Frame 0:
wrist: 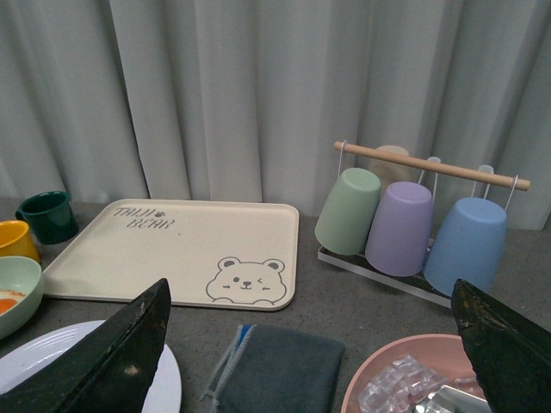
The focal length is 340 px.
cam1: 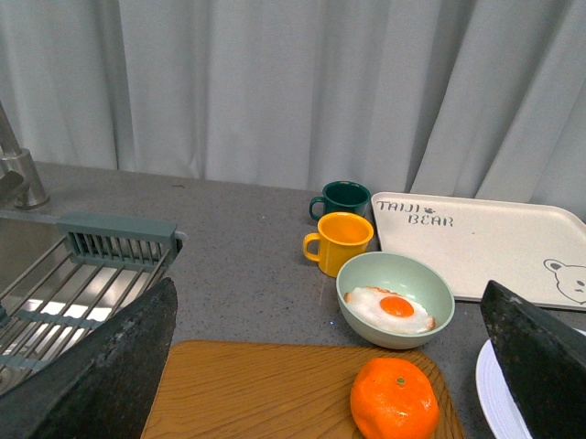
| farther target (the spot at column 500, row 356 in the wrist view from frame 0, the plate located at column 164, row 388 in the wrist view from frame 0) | The plate located at column 164, row 388 in the wrist view from frame 0. |
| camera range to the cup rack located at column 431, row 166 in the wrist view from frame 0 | 0.478 m. |
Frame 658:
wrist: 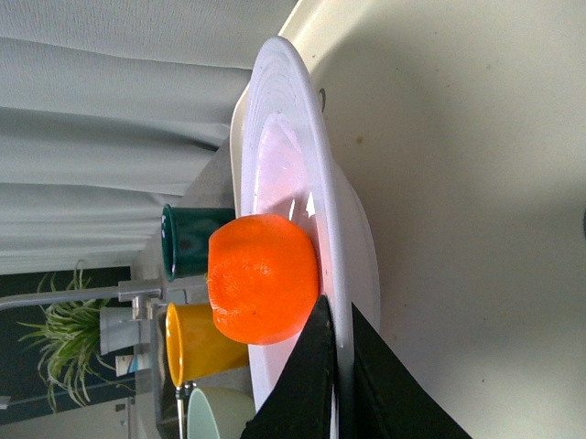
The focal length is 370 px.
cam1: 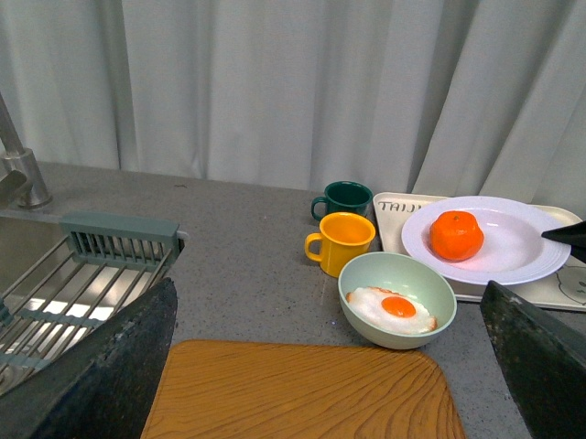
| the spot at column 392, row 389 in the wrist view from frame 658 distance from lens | 0.066 m. |
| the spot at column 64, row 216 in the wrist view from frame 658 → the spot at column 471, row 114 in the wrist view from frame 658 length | 0.665 m. |
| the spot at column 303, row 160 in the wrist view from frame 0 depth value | 0.623 m. |
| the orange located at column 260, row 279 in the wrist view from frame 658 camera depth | 0.160 m. |
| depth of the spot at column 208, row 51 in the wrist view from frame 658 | 0.242 m. |
